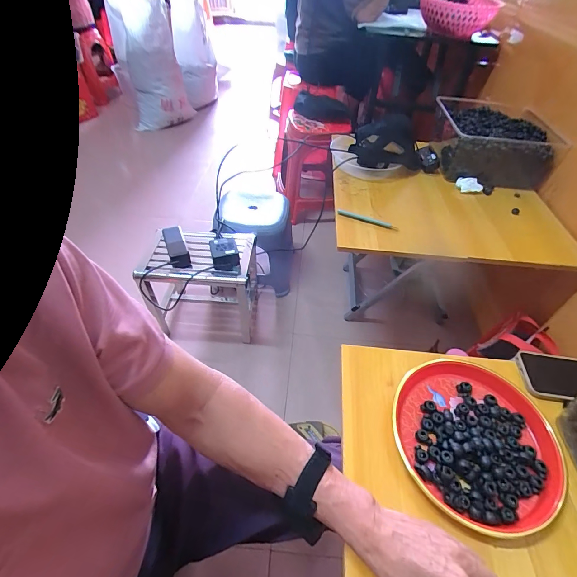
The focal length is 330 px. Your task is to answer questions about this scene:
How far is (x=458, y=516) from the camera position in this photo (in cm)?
38.2

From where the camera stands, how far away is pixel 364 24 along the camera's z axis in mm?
900

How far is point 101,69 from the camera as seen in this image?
61.15 inches

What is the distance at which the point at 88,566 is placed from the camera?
287 millimetres

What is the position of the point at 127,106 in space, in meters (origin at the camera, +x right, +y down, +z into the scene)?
(-0.738, -0.833, 1.490)

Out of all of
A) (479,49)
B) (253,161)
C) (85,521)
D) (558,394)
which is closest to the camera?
(85,521)

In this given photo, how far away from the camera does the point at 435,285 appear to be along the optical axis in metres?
1.02

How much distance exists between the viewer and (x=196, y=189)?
160.7cm

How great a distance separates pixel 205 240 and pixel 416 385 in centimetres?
65.3

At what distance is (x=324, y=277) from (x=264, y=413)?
89.9cm

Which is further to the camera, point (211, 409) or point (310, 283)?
point (310, 283)

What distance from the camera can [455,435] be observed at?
0.44 m

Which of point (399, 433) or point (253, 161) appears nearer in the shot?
point (399, 433)

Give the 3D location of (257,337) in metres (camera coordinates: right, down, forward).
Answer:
(-0.102, 0.161, 1.087)

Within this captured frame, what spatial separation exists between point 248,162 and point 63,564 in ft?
6.04

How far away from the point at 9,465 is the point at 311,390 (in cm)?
92.1

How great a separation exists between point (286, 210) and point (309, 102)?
1.305 ft

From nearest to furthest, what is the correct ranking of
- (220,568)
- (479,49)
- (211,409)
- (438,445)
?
(211,409), (438,445), (220,568), (479,49)

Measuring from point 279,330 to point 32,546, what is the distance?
0.92 m

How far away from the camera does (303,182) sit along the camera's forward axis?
64.58 inches

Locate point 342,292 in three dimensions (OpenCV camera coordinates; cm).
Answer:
(20.2, 1.3, 122.4)

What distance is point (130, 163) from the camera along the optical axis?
1687 millimetres
